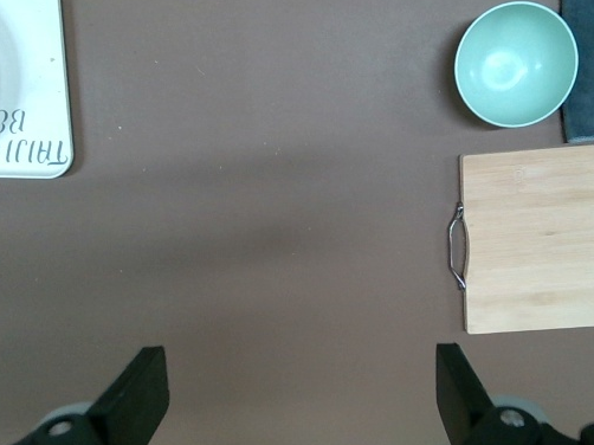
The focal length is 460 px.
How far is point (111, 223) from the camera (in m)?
0.59
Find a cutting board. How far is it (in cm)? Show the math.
Location: (562, 243)
Edge pixels: (580, 145), (591, 325)
Span in the image = sqrt((591 - 580)^2 + (325 - 145)^2) = 180 px
Physical span: about 23.6 cm
Distance = focal length * physical span / span in the image = 460 * 23.6 / 180 = 60.3 cm
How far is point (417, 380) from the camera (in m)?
0.62
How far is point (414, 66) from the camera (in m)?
0.55
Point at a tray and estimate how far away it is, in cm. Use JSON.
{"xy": [18, 136], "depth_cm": 57.4}
